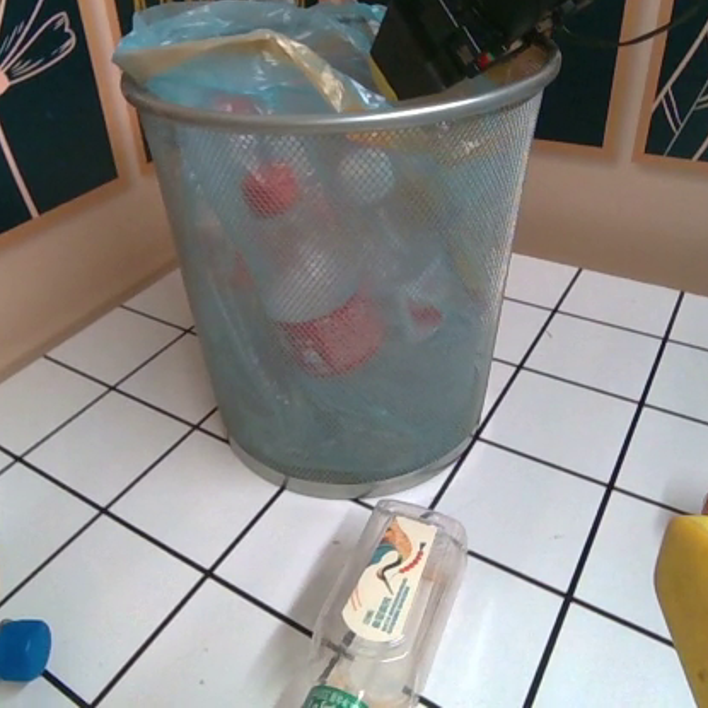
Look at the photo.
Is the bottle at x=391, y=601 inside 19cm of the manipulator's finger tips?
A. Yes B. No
B.

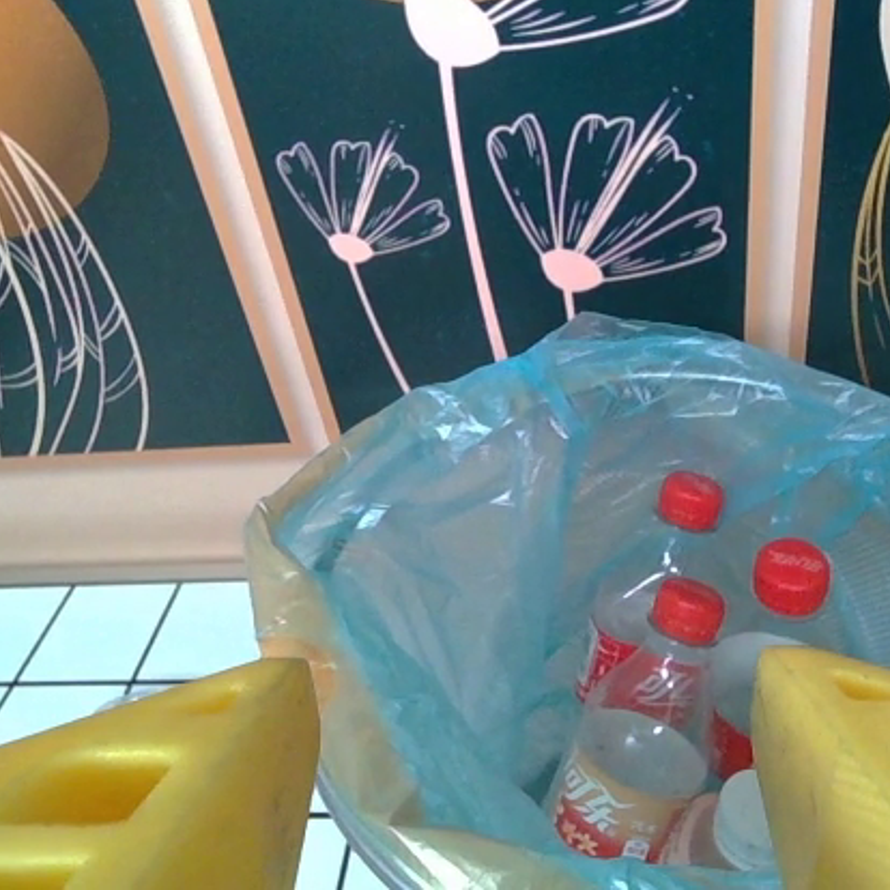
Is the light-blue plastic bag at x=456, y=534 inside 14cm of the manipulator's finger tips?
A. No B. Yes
A.

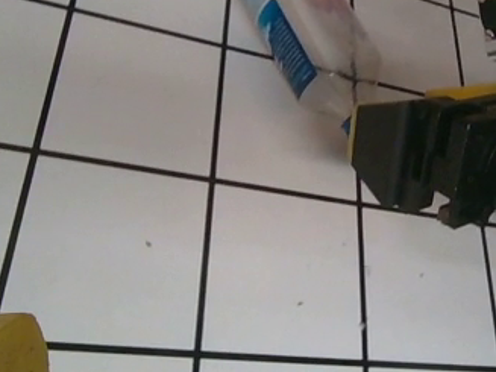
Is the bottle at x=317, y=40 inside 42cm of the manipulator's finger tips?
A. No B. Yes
B.

